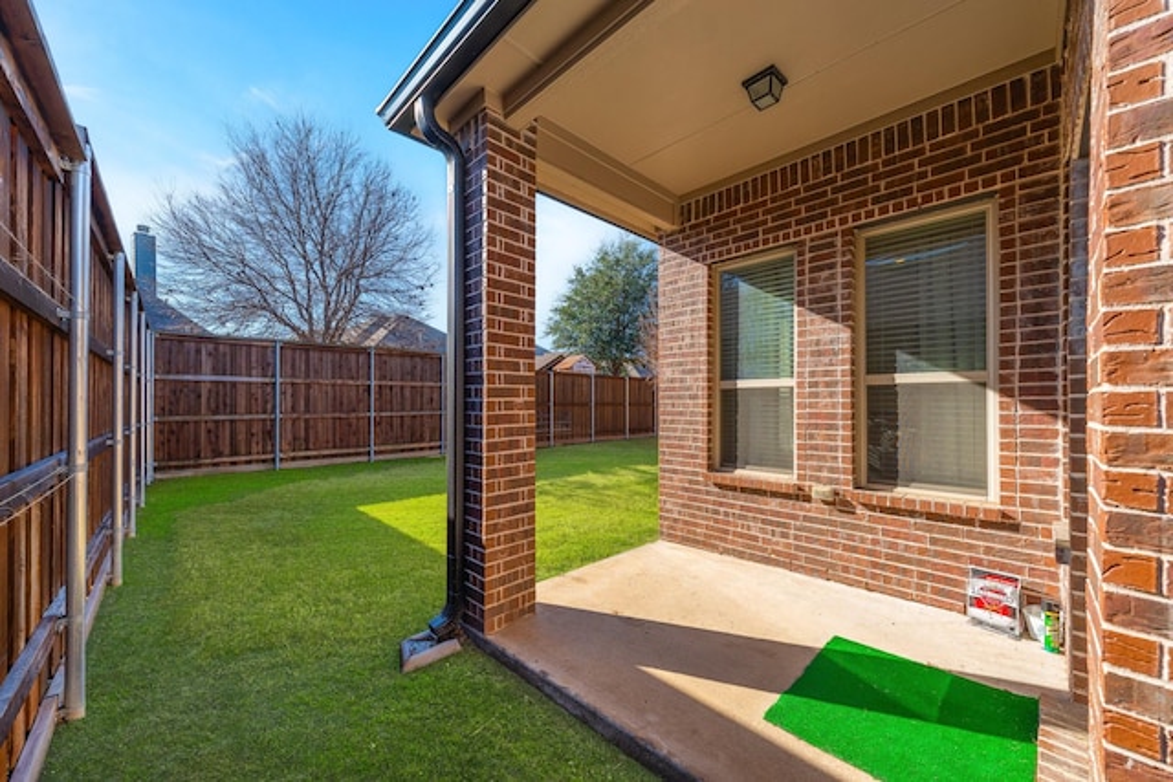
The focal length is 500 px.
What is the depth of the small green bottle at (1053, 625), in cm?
241.8
